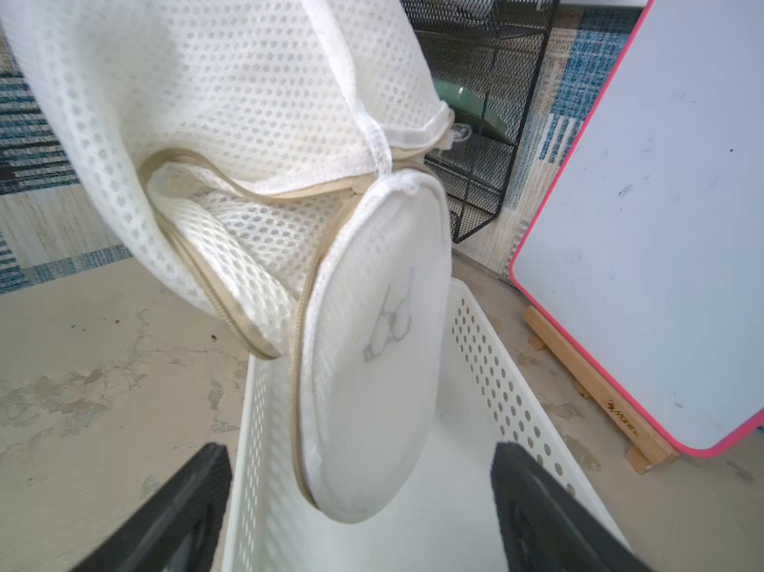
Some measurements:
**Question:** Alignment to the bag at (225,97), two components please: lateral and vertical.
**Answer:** 0.057 meters to the left and 0.087 meters up

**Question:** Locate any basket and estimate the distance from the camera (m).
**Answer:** (483,339), 0.376 meters

